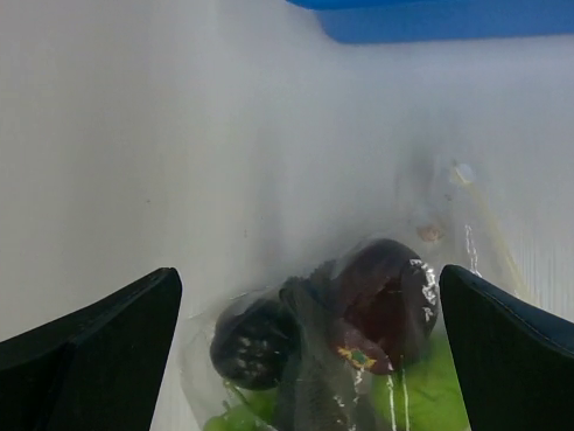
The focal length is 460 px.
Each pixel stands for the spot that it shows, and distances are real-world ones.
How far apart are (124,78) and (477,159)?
0.972ft

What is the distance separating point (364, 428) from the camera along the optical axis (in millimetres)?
277

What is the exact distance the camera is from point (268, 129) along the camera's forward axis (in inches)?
14.51

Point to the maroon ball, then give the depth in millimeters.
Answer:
(384, 290), 277 millimeters

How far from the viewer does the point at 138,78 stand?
38.8cm

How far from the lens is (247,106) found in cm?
37.3

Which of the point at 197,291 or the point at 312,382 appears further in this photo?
the point at 197,291

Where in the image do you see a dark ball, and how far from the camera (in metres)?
(253, 342), 0.305 metres

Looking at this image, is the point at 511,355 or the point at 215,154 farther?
the point at 215,154

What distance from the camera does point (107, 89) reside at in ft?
1.284

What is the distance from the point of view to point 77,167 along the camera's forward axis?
0.390 metres

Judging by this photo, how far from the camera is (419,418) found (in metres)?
0.273

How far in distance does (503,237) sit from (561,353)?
284 mm

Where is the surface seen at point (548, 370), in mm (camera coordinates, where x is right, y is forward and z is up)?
(47, 80, -28)

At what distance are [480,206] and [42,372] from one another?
1.068ft

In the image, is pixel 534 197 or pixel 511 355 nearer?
pixel 511 355

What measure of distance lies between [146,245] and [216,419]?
14.7 cm

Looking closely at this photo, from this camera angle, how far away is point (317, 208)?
0.358 meters

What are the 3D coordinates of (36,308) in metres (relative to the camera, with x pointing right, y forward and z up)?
(-0.209, 0.386, -0.078)
